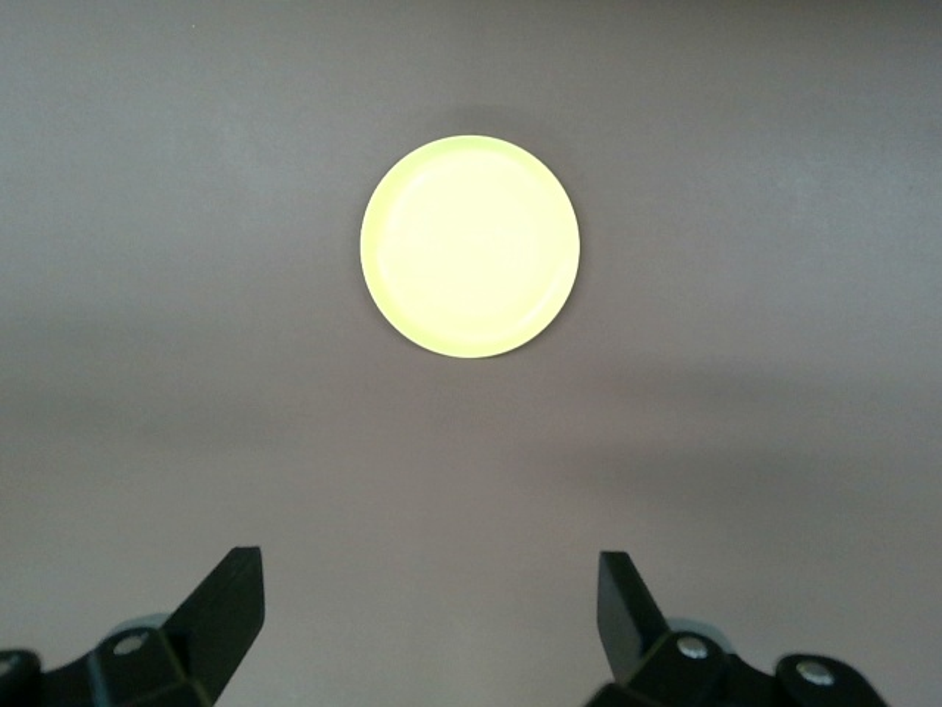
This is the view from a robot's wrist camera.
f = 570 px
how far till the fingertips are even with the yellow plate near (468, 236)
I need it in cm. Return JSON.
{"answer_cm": 35.0}
